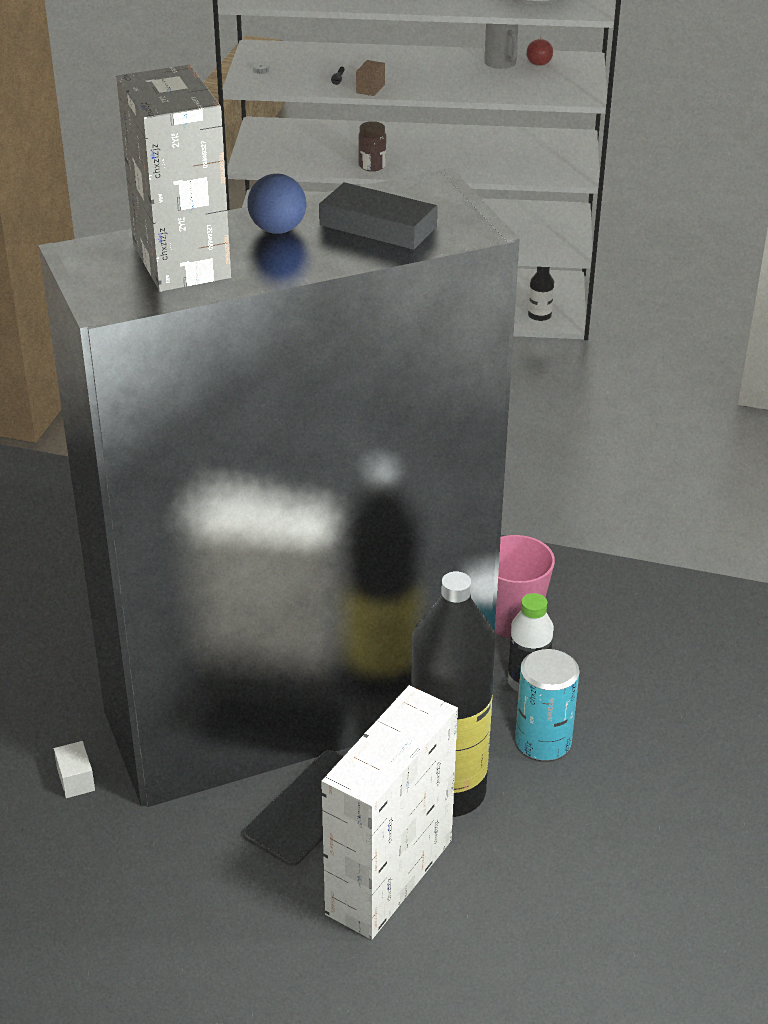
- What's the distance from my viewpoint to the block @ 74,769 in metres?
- Approximately 1.86 metres
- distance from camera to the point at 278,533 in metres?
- Approximately 1.69 metres
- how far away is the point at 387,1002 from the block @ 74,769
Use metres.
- Approximately 0.45 metres
